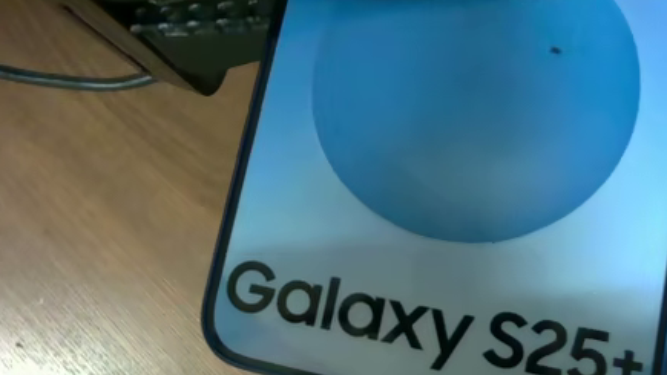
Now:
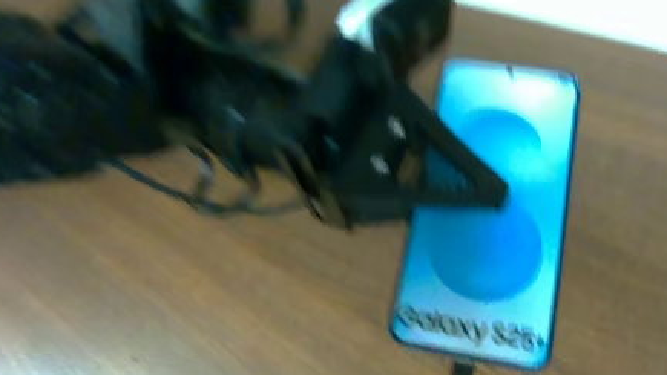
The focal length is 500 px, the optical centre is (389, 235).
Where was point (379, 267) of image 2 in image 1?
hidden
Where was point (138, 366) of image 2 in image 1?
[23, 354]
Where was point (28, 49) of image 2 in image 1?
moved
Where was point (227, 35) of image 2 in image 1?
moved
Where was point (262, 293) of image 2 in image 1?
[199, 259]
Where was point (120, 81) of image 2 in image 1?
moved
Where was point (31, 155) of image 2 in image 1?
moved
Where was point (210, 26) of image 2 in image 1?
out of view
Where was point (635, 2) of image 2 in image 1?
out of view
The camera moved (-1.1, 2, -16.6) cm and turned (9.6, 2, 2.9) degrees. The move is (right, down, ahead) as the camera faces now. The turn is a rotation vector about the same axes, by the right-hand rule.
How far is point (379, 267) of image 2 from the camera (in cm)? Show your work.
Same point in image 1: hidden, so can't triangulate
Depth ≈ 46.7 cm
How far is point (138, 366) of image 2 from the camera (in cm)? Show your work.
Same point in image 1: (23, 354)
Lens distortion: small
With the camera's turn undone = (23, 354) rotated by (-9.6, -2, -2.9) degrees = (-19, 473)
Shift in x = -19 - 138 = -157 px
Pixels from centre = -19 - 389 = -408 px
Depth = (focal length * move right - pixels from centre * move ahead) / shift = (500 * (-1.1) - (-408) * (-16.6)) / (-157) = (-550 - 6772.8) / (-157) = -7322.8 / (-157) = 46.6 cm
